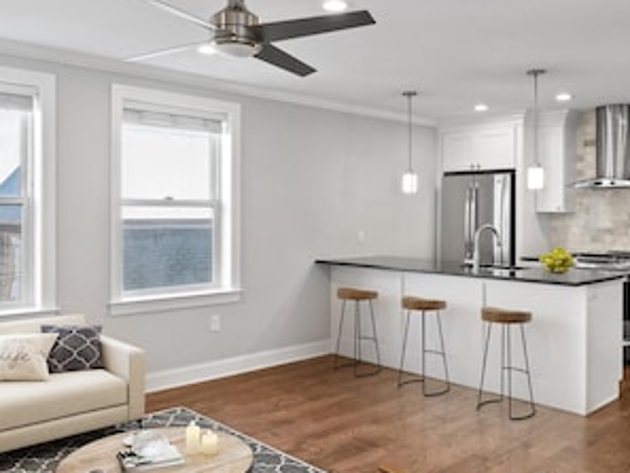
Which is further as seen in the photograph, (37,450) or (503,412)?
(503,412)

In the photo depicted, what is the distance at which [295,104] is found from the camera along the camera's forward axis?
6.21 m

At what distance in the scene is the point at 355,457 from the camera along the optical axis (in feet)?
12.7

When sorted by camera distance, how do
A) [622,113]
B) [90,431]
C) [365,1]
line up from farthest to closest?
1. [622,113]
2. [90,431]
3. [365,1]

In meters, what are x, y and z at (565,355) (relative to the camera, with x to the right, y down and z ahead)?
(1.85, 0.87, 4.69)

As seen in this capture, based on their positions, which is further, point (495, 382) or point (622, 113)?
point (622, 113)

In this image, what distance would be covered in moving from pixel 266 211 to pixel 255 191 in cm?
22

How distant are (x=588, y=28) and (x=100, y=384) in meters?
3.75

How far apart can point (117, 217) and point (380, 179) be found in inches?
123

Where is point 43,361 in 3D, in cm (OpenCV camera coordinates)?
(-168, 77, 409)

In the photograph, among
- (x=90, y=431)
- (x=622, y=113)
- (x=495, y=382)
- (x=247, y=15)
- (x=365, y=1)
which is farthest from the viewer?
(x=622, y=113)

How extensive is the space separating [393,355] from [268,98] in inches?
105

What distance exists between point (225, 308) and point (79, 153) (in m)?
1.82

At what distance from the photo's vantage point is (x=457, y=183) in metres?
7.65

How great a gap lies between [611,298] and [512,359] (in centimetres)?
90

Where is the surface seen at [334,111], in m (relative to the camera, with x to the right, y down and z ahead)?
(0.20, -1.30, 6.56)

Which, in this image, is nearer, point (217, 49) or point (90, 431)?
point (217, 49)

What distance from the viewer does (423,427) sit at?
439cm

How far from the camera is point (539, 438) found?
4.17m

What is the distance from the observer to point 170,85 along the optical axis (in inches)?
210

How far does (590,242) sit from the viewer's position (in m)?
7.17

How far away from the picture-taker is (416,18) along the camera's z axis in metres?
3.76

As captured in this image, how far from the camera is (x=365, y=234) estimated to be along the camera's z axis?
275 inches
